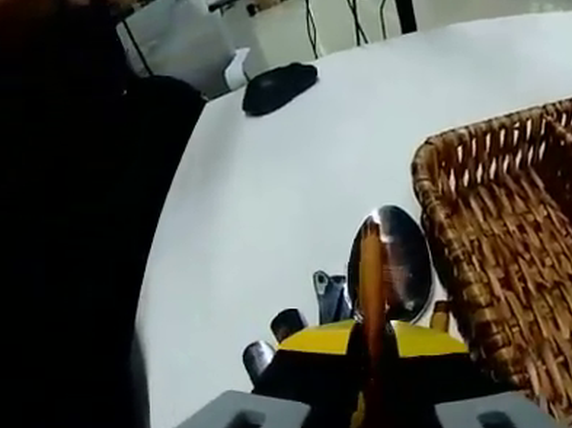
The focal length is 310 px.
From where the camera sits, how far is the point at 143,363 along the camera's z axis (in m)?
0.189

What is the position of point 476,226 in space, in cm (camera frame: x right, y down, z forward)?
(10.3, 0.8, 14.5)

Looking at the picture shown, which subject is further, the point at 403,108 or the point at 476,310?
the point at 403,108

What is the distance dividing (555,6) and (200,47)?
3999 mm

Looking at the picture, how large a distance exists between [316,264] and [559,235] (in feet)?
0.468

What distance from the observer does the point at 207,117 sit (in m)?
0.425

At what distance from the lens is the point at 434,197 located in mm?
115

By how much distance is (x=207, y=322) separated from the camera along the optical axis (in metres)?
0.190

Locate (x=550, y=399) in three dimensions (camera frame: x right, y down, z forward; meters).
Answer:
(0.101, 0.084, 0.075)

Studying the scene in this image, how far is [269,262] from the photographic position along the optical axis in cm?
20.1

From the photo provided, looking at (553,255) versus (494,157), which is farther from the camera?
(494,157)

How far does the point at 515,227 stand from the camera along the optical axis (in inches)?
5.22

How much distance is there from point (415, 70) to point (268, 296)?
0.281 metres

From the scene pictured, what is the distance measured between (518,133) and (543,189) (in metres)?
0.042

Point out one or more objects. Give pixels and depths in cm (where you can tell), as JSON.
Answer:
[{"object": "basket", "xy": [566, 288], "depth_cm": 9.8}, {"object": "spoon", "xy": [386, 262]}]

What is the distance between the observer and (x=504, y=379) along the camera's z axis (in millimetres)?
65

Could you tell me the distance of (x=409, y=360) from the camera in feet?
0.263

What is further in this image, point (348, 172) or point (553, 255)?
point (348, 172)
